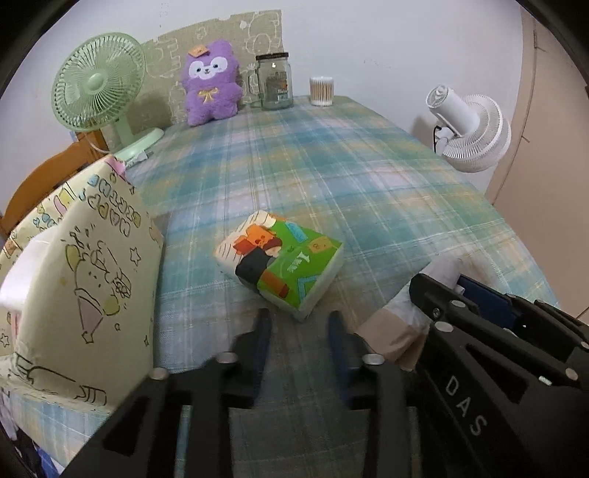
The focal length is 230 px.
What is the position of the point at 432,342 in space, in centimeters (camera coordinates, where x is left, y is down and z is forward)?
(-4.3, 2.7, 5.9)

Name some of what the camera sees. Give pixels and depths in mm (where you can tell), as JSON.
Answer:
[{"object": "small clear tub", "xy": [321, 90]}, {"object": "green cartoon-printed tissue pack", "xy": [282, 259], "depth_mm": 134}, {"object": "plaid-clothed bench", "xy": [331, 176], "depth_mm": 232}, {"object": "cream doodle-printed paper gift bag", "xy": [92, 279]}, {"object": "clear glass mug jar", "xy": [274, 82]}]

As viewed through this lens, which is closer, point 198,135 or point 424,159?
point 424,159

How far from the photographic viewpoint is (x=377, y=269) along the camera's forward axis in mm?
155

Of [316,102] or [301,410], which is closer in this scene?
[301,410]

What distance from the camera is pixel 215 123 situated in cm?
41.1

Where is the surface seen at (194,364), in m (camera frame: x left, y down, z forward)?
(0.064, 0.067, 0.119)

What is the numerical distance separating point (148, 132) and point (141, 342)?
0.557 metres

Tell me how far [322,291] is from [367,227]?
0.077 metres

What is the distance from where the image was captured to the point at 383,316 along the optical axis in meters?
0.121

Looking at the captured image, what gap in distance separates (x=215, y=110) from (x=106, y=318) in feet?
1.613

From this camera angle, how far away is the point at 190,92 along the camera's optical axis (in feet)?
1.209

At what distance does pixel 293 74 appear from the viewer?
1.494ft

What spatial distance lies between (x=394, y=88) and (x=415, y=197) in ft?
1.918

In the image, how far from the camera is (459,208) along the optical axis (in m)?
0.193

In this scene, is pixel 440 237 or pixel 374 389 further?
pixel 440 237

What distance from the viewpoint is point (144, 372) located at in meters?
0.100

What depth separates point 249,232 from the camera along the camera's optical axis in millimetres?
151
